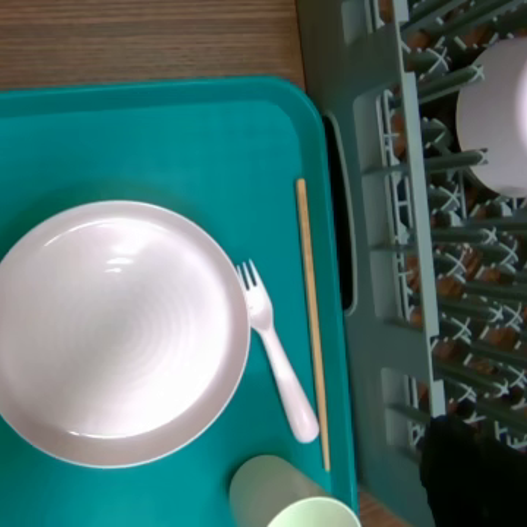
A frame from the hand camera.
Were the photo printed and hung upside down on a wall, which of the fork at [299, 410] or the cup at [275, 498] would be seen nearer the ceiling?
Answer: the cup
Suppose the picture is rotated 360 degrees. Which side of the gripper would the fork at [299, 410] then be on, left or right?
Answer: right
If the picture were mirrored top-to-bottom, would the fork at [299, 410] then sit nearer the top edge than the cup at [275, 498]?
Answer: no
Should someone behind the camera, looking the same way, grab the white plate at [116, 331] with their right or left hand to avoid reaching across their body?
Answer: left
